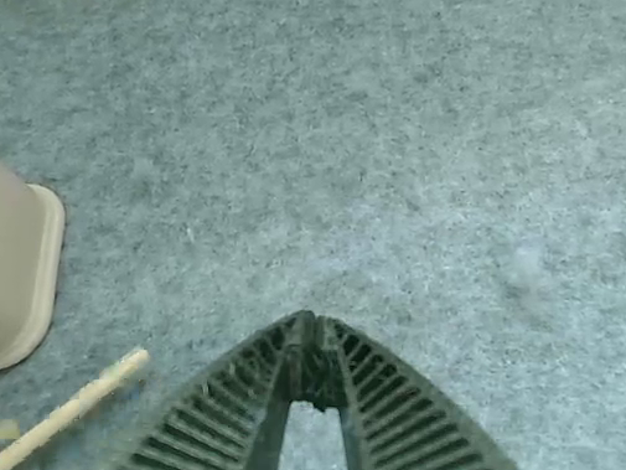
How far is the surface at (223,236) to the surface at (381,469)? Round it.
0.14 metres
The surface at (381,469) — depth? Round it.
0.08 metres
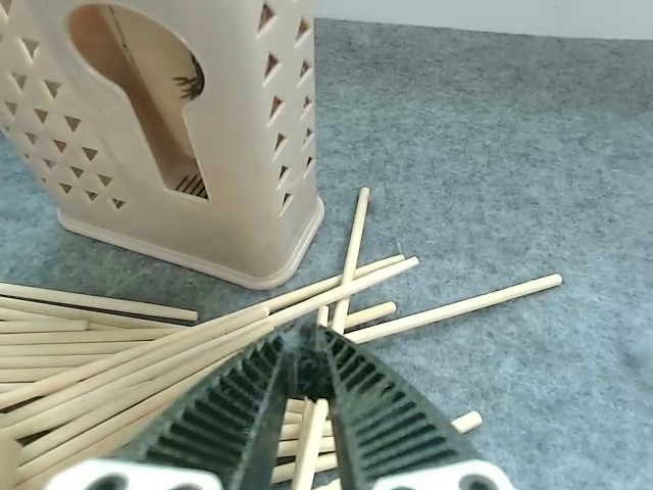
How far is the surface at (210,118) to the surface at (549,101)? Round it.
0.27 metres
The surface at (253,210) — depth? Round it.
0.19 metres
